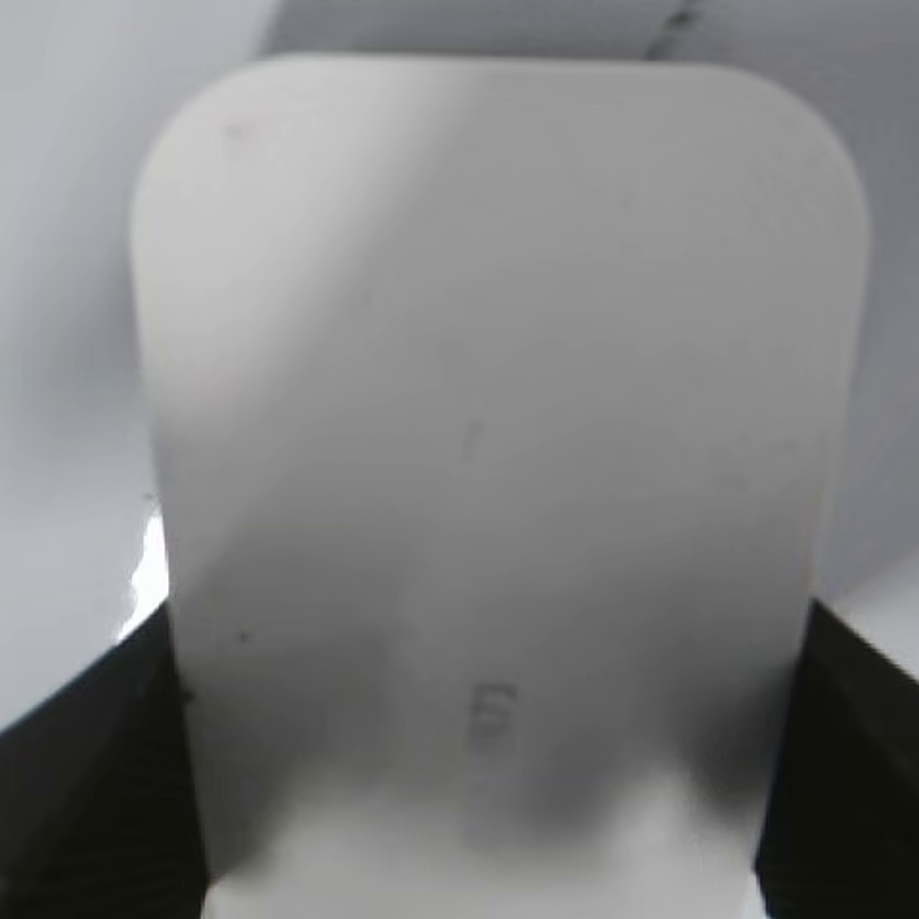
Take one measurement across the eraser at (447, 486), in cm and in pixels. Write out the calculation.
Actual span: about 5.9 cm
Edge pixels: (159, 486), (824, 486)
Span in pixels = 824 - 159 = 665 px
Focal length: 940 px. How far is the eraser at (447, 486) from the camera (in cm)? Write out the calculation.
Depth = focal length * actual span / span in pixels = 940 * 5.9 / 665 = 8.3 cm
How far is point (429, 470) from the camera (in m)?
0.082
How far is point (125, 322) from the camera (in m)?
0.115
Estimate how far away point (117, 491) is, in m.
0.126
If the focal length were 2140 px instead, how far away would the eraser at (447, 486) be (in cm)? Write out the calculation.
Depth = focal length * actual span / span in pixels = 2140 * 5.9 / 665 = 19.0 cm
